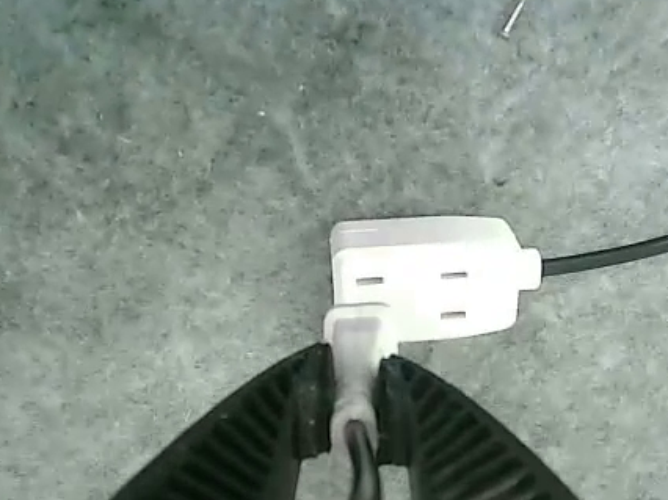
Please compare the spot at <212, 480> and the small white plug at <356, 334> and say which is nearer to the camera.
A) the small white plug at <356, 334>
B) the spot at <212, 480>
B) the spot at <212, 480>
Could you estimate how far the white socket block at <430, 279> is from the camera?
A) 7.1 inches
B) 4.8 inches
A) 7.1 inches
What's the spatial distance between the small white plug at <356, 334> and the white socket block at <430, 279>?
A) 3.3 inches
B) 0.8 inches
C) 1.6 inches
C) 1.6 inches
Work out whether the spot at <148, 61> or the spot at <314, 416> is the more distant one.
A) the spot at <148, 61>
B) the spot at <314, 416>
A) the spot at <148, 61>
Which object, the spot at <372, 478> or the spot at <2, 83>, has more distance to the camera?
A) the spot at <2, 83>
B) the spot at <372, 478>
A) the spot at <2, 83>
Depth of the spot at <541, 118> from the viewer?
A) 7.3 inches
B) 4.6 inches
C) 11.4 inches
A) 7.3 inches
how far between the spot at <212, 480> and the spot at <541, 118>
A) 26.0 inches
B) 15.2 inches
C) 5.1 inches
D) 8.8 inches
C) 5.1 inches
From this vantage point, how far off is the spot at <107, 278>?
A) 7.8 inches
B) 3.9 inches
A) 7.8 inches
